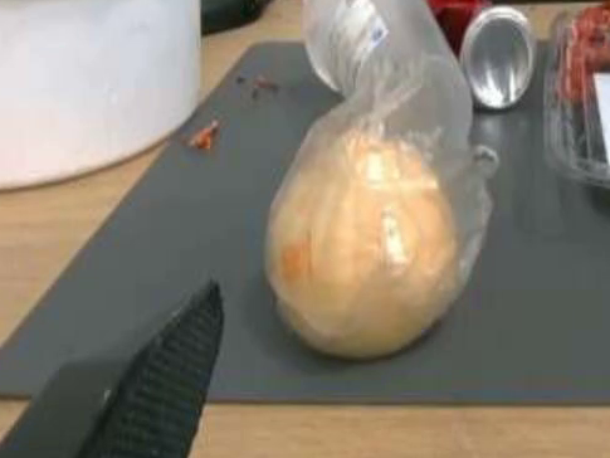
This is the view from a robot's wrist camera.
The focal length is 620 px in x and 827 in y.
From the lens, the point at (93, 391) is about 0.089 m away.
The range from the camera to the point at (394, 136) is 0.236 m.
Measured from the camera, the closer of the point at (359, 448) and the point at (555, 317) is the point at (359, 448).
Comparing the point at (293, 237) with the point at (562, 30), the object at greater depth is the point at (562, 30).
